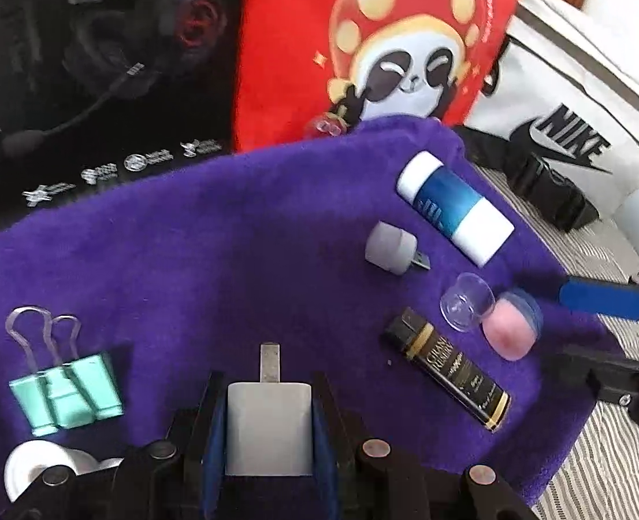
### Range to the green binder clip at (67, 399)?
100 millimeters.

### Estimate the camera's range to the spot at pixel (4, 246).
111 millimeters.

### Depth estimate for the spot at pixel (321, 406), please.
95 millimeters.

